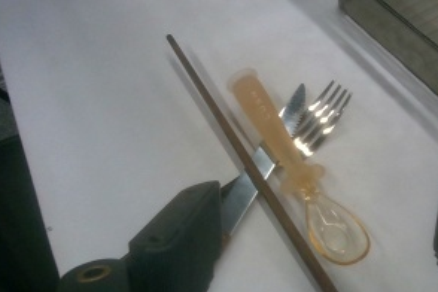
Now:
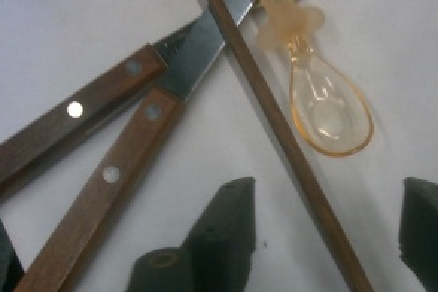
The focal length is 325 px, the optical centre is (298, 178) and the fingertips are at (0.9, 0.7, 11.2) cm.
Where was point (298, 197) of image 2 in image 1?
out of view
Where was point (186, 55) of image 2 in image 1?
[231, 203]
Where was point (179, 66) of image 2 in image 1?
[226, 210]
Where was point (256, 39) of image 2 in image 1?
[279, 187]
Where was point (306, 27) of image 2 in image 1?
[313, 177]
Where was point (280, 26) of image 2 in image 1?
[295, 177]
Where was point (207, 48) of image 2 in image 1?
[245, 196]
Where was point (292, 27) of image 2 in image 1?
[303, 178]
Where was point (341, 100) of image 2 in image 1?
[344, 224]
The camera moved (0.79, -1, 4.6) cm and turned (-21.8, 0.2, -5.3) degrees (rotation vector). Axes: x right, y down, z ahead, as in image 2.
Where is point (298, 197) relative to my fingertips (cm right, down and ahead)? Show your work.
Match in image 1: out of view, so can't triangulate
Estimated depth: about 12.8 cm
Right of the camera = (x - centre x) * depth / focal length = (298 - 298) * 12.8 / 325 = 0.0 cm
Down from the camera = (y - centre y) * depth / focal length = (197 - 178) * 12.8 / 325 = 0.7 cm
From the fingertips = (right, down, depth) - fingertips = (0.0, 0.7, 12.8) - (0.9, 0.7, 11.2) = (-0.9, 0.0, 1.6) cm
Between the fingers? maybe
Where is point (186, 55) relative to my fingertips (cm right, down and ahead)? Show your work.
Match in image 1: (231, 203)
Lens distortion: small
With the camera's turn undone = (231, 203) rotated by (21.8, -0.2, 5.3) degrees = (230, 69)
Disparity in x = 230 - 186 = 44 px
Pixels from centre = 230 - 298 = -68 px
Depth = (focal length * move right - pixels from centre * move ahead) / disparity = (325 * 0.79 - (-68) * 4.6) / 44 = (256.75 - (-312.8)) / 44 = 569.55 / 44 = 12.9 cm
Right of the camera = (x - centre x) * depth / focal length = (186 - 298) * 12.9 / 325 = -4.4 cm
Down from the camera = (y - centre y) * depth / focal length = (55 - 178) * 12.9 / 325 = -4.9 cm
From the fingertips = (right, down, depth) - fingertips = (-4.4, -4.9, 12.9) - (0.9, 0.7, 11.2) = (-5.3, -5.6, 1.7) cm
Between the fingers? no
